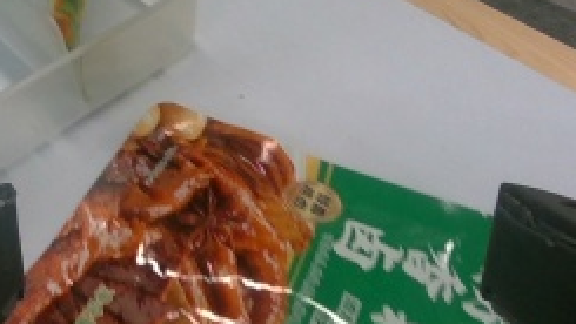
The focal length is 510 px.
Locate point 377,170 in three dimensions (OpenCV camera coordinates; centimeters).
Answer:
(4.1, 0.4, 25.2)

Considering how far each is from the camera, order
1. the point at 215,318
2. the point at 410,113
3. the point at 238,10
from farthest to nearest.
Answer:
the point at 238,10 > the point at 410,113 > the point at 215,318

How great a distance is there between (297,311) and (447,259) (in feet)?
0.215

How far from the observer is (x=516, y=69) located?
0.301m

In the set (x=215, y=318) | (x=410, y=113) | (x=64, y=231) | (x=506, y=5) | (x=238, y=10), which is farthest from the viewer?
(x=506, y=5)

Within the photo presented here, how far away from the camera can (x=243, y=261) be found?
20.2 cm

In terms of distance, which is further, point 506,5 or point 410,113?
point 506,5

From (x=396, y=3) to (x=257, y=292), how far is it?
0.704 ft

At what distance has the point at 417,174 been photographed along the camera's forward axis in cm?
25.2

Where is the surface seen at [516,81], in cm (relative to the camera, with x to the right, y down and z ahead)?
(12.0, -4.3, 29.6)

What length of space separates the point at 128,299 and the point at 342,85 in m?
0.161

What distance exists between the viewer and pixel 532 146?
0.269 meters

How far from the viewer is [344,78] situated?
0.288 meters

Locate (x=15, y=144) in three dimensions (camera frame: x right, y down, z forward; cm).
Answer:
(-12.6, -0.8, 22.0)

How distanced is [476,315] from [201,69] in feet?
0.591

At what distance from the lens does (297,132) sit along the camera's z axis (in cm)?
26.2

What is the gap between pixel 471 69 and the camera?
0.980 ft

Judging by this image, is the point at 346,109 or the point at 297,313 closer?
the point at 297,313

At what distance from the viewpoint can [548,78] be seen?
29.9cm

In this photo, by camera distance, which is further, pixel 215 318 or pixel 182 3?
pixel 182 3

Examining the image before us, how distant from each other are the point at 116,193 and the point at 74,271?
40mm

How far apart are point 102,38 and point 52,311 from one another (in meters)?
0.118

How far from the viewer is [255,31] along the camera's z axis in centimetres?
30.5
